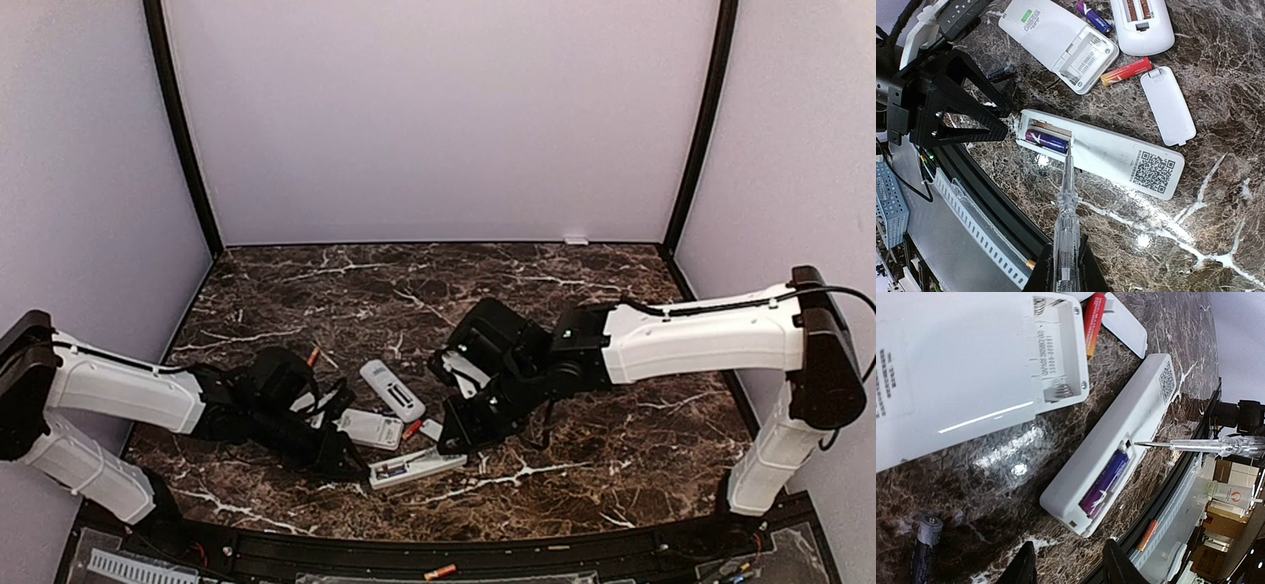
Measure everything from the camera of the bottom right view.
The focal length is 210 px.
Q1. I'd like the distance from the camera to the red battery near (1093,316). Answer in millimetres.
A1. Looks like 99 mm.

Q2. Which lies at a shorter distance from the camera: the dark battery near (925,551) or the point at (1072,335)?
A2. The dark battery near (925,551) is the nearer one.

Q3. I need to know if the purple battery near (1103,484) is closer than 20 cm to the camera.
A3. yes

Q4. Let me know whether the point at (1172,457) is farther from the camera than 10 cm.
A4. yes

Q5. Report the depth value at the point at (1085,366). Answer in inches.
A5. The depth is 3.7 in.

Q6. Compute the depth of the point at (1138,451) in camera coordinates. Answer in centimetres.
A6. Looks like 13.0 cm.

